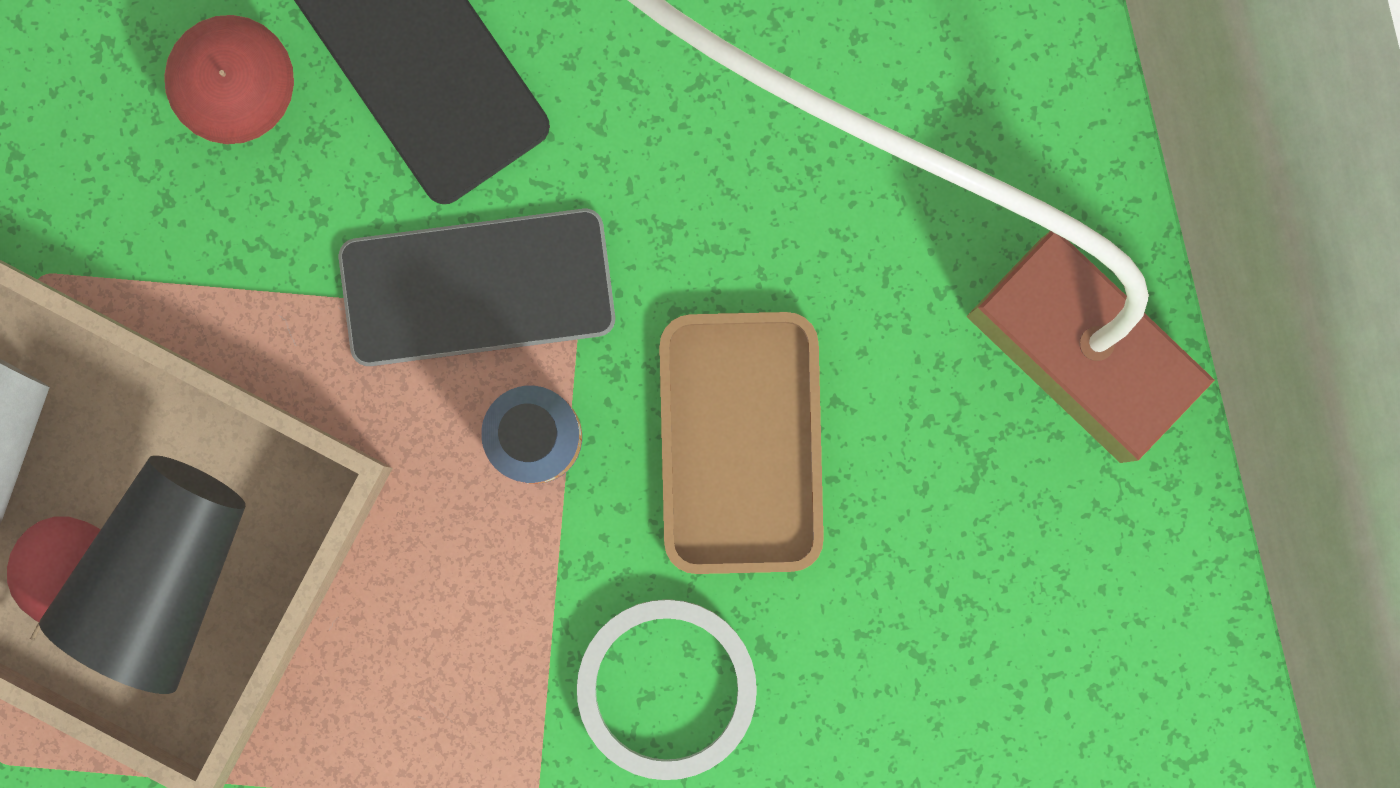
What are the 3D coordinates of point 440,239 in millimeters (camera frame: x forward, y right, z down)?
(2602, -139, -83)

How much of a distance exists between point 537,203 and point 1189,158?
55.6cm

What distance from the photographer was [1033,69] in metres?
2.62

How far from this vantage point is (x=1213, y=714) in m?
2.61

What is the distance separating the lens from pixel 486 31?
2.61 metres

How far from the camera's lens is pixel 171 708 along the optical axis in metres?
2.60

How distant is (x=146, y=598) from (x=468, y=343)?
0.24 metres

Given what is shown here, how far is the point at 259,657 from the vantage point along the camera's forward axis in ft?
8.53

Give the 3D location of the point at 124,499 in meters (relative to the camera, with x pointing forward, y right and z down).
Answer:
(2.495, -0.295, 0.054)

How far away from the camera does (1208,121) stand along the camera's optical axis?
2.87 metres

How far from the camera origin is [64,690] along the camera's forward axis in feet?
8.53

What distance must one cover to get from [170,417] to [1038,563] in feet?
1.55

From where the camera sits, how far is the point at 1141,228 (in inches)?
102.86

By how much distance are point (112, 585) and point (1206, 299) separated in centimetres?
89.0

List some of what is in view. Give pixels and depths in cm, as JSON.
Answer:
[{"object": "tray", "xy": [741, 443], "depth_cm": 260.6}, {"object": "bottle", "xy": [531, 435], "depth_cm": 248.3}]
